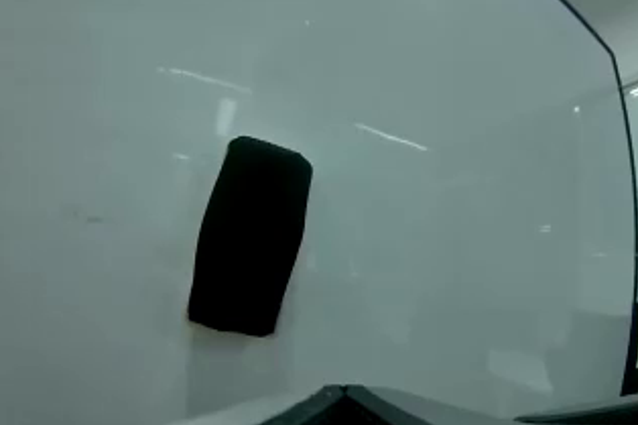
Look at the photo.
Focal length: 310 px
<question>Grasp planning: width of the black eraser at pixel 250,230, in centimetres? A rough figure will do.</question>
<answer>6 centimetres</answer>
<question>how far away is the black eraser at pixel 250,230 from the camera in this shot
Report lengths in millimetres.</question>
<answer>175 millimetres</answer>
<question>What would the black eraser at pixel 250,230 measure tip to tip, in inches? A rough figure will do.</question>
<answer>5 inches</answer>
